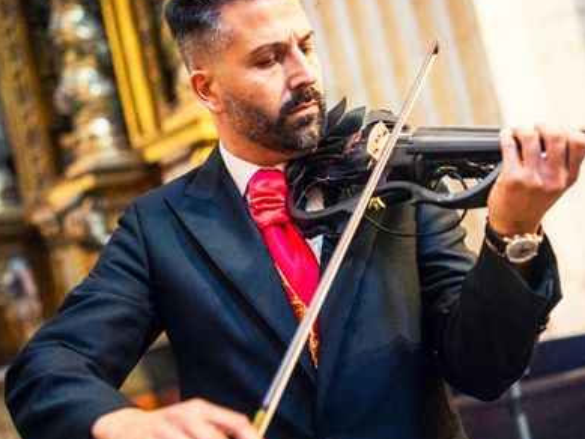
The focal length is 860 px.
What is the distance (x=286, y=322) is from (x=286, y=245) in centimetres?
16

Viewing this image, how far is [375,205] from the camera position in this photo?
1448 millimetres

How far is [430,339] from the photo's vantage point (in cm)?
146

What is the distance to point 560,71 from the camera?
3.45 m

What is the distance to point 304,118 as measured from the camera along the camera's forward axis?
4.81 feet

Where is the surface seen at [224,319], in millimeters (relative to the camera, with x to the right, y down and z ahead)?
(-108, 161, 1399)

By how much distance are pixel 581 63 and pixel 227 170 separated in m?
2.36

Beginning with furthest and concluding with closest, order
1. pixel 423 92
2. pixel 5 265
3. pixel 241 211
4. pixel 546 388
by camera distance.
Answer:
pixel 5 265
pixel 423 92
pixel 546 388
pixel 241 211

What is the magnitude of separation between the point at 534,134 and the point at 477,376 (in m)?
0.38

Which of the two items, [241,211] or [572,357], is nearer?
[241,211]

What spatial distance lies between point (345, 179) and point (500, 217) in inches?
13.6

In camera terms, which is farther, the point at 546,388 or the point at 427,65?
the point at 546,388

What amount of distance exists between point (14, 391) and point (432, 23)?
2.59 m

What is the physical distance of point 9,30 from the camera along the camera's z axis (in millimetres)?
6024

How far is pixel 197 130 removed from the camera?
13.4ft

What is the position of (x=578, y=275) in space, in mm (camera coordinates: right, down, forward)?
(1119, 221, 3314)

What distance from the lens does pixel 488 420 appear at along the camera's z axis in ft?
7.92

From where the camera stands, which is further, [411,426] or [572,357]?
[572,357]

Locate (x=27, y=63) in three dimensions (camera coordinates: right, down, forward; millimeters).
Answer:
(-1761, -1039, 5907)

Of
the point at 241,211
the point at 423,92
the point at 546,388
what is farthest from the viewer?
the point at 423,92

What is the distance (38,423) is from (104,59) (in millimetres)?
4246

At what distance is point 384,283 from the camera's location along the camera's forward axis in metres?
1.42

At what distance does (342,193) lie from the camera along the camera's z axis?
151cm
